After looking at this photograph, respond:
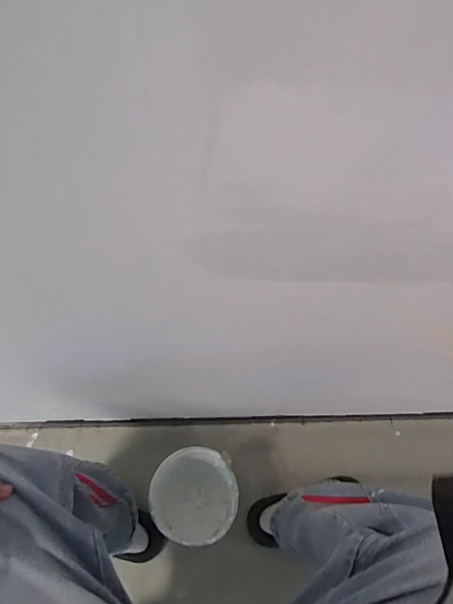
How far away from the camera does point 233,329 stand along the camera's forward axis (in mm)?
839

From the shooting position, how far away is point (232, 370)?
88.3 cm

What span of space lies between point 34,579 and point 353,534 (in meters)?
0.407

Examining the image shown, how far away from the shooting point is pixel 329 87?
25.8cm

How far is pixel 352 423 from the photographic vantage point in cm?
101.6

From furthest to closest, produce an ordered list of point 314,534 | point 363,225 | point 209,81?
point 314,534 > point 363,225 > point 209,81

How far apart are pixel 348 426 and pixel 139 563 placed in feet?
1.807

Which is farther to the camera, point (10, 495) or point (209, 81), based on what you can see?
point (10, 495)

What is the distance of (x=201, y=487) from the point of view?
0.893 m

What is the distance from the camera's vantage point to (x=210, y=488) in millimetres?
902

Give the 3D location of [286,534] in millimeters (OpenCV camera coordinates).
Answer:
(110, 427, 768)

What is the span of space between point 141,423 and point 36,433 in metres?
0.251

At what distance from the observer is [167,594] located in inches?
33.08

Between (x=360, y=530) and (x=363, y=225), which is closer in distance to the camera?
(x=363, y=225)

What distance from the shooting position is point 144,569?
0.835 m

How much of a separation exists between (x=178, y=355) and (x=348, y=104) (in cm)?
66.5

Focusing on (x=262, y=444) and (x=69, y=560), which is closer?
(x=69, y=560)

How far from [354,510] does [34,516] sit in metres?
0.449

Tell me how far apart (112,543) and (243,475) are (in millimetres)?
313

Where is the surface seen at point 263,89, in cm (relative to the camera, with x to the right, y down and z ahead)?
(2.2, -12.9, 25.2)

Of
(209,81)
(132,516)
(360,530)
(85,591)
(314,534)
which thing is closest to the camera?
(209,81)

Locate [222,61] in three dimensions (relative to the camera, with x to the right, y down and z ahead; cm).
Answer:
(-0.2, -13.5, 23.3)

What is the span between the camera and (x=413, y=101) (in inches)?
10.33
